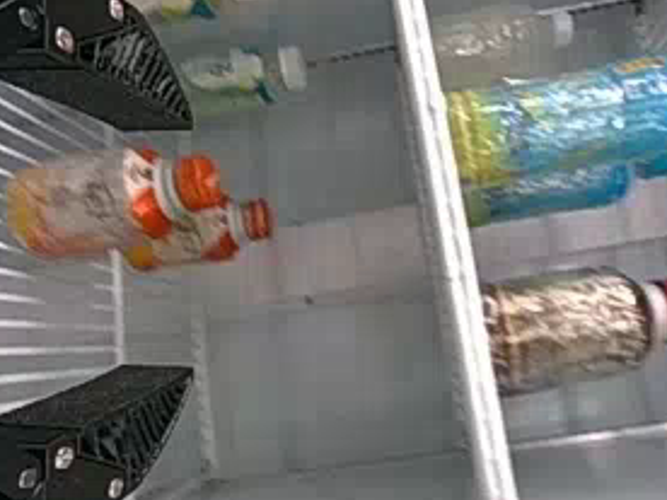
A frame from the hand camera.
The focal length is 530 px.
* **deeper object, the point at (448, 37) vs the point at (627, 269):** The point at (627, 269).
* **distance the point at (180, 310) to the point at (448, 37):** 41.0 centimeters.
* **straight-line distance the point at (182, 153) to the point at (462, 235):** 48.4 centimeters.
* **depth reading for the point at (196, 126):** 67.6 centimeters.
* **dist the point at (378, 112) to the point at (627, 269):** 33.6 centimeters.
